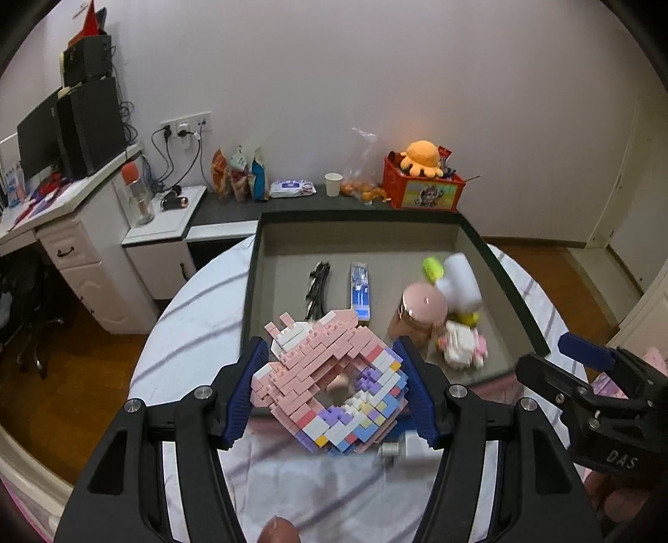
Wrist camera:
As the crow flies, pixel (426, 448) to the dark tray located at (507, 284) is 201 millimeters.
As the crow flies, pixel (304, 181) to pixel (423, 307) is 1035 millimeters.
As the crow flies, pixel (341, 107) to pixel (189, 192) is 770 millimeters.
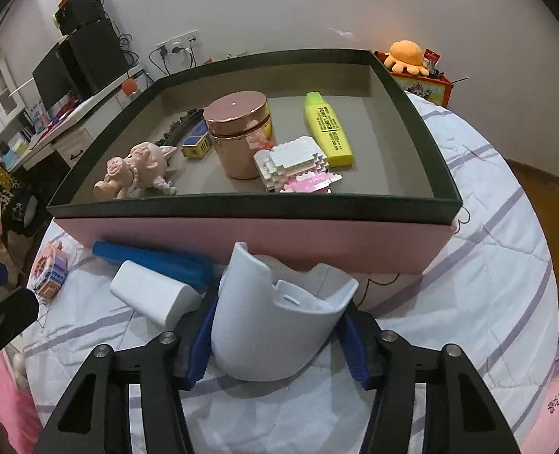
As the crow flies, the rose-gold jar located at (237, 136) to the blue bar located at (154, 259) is 93 millimeters.
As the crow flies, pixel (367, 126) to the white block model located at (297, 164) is 111 millimeters.
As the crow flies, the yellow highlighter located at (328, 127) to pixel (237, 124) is 79 millimeters.
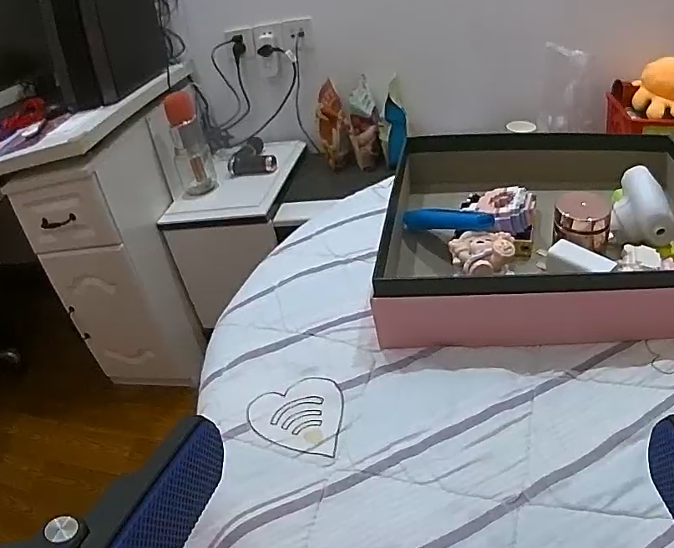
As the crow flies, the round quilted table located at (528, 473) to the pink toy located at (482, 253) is 156 millimeters.
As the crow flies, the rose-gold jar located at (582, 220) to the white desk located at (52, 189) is 1067 millimeters.
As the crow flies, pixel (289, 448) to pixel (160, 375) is 1173 millimeters.
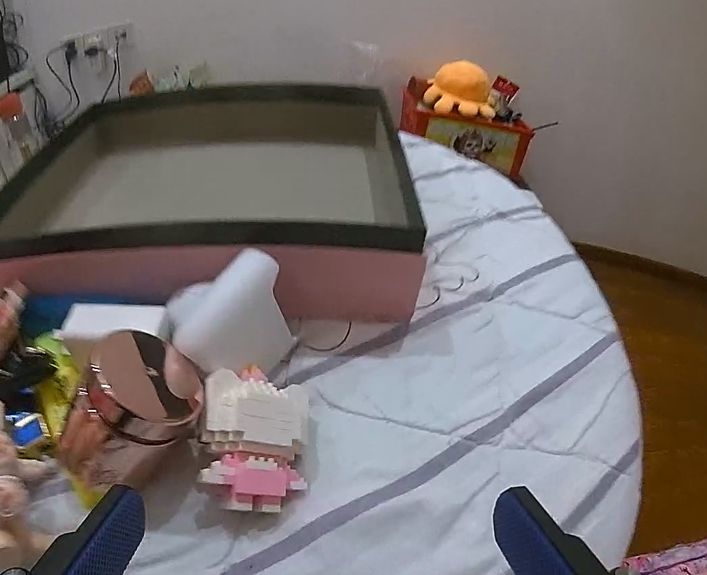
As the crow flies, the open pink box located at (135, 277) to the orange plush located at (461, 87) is 1004 millimeters.
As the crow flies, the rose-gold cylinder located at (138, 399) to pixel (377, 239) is 122 millimeters.
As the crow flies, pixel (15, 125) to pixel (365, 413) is 1196 millimeters.
